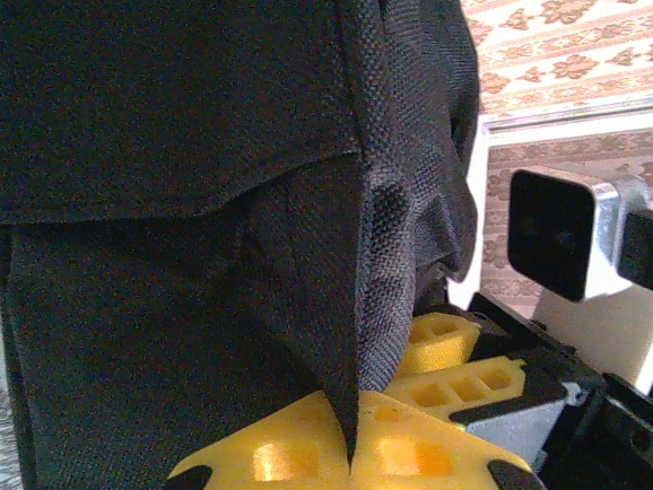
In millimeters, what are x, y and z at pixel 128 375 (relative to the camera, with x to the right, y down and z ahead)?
(-54, 36, 121)

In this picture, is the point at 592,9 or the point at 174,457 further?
the point at 592,9

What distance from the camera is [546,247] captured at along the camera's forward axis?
0.147m

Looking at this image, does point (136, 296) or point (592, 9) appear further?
point (592, 9)

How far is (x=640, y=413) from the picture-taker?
0.429 ft

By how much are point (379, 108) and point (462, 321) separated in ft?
0.363

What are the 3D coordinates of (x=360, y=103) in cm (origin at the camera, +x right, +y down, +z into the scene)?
(0.6, -2.4, 7.5)

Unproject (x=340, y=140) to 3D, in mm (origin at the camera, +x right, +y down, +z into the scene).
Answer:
(3, -18, 76)

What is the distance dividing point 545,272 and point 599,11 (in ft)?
2.104

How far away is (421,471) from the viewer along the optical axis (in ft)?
0.230

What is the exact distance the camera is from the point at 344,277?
78 millimetres

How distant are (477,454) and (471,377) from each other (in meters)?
0.068

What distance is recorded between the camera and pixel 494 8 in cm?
62.2

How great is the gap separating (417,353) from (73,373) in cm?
10.3

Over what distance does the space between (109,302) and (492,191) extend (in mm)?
889

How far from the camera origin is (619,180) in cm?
13.0

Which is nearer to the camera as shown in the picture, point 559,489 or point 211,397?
point 211,397

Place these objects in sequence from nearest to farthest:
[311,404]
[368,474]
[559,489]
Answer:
[368,474], [311,404], [559,489]

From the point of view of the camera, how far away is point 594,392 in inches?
5.20

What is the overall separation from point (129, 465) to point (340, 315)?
8.1 cm

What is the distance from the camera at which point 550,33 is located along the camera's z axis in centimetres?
65.1

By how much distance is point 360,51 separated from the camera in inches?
2.99

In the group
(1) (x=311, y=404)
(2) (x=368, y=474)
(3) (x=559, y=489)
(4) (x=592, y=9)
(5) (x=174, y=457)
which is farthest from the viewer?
(4) (x=592, y=9)
